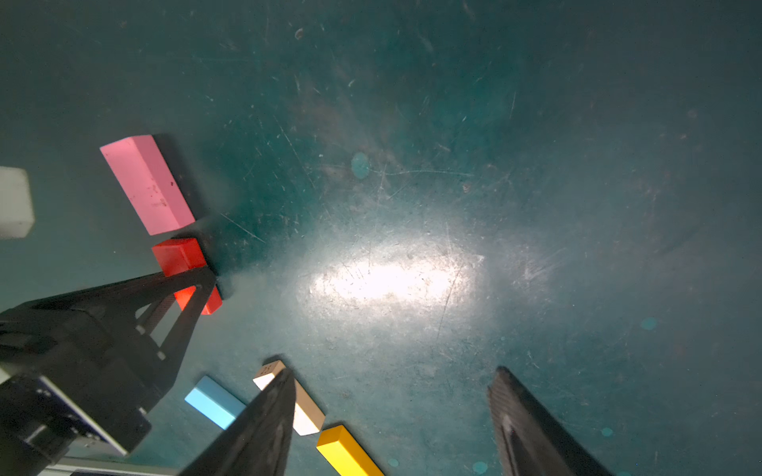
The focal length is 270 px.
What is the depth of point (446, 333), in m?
0.207
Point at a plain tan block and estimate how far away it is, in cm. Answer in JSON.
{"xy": [308, 415], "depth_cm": 25.3}
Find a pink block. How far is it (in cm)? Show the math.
Position in the image: (133, 156)
Edge pixels: (127, 195), (170, 172)
Apparent span = √((170 - 127)² + (195 - 172)²) = 49 px
Actual span ≈ 3.2 cm
Depth = focal length × actual span / apparent span = 270 × 3.2 / 49 = 17.6 cm
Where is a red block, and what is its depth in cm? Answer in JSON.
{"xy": [178, 255], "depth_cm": 20.1}
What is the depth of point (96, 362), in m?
0.132
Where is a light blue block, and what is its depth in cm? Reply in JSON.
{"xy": [210, 399], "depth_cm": 26.7}
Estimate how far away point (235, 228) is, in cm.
20.3
